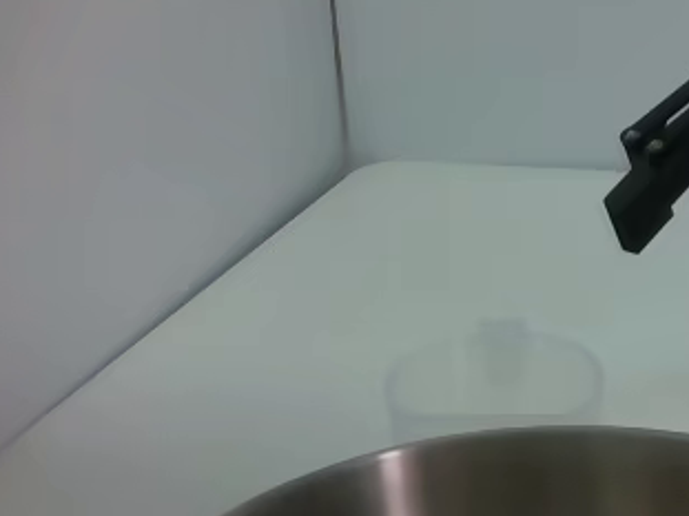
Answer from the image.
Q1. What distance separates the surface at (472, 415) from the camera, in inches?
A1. Around 22.2 inches.

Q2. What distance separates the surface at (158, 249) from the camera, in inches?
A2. Around 26.7 inches.

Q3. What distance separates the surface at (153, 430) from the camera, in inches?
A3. Around 22.7 inches.

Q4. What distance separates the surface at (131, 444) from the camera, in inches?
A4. Around 22.3 inches.

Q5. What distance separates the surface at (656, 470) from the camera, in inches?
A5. Around 14.4 inches.

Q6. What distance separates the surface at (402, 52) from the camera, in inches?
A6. Around 33.7 inches.

